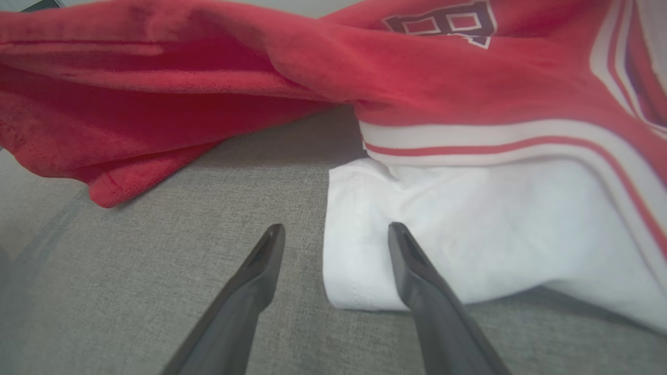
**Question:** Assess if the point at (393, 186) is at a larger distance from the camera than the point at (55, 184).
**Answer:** No

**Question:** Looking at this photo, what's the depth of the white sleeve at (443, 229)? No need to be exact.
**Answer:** By my estimate, the white sleeve at (443, 229) is 10 centimeters from the camera.

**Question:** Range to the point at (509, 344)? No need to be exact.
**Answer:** Measured from the camera, the point at (509, 344) is 8 centimeters away.

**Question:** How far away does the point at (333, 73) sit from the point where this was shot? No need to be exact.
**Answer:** The point at (333, 73) sits 10 centimeters from the camera.

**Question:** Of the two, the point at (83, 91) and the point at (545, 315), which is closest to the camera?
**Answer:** Of the point at (83, 91) and the point at (545, 315), the shallower in depth is the point at (545, 315).

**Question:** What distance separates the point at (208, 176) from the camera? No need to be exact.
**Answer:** The camera sees the point at (208, 176) at a depth of 17 centimeters.

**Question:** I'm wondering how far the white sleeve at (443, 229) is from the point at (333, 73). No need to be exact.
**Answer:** The distance of the point at (333, 73) from the white sleeve at (443, 229) is about 7 centimeters.

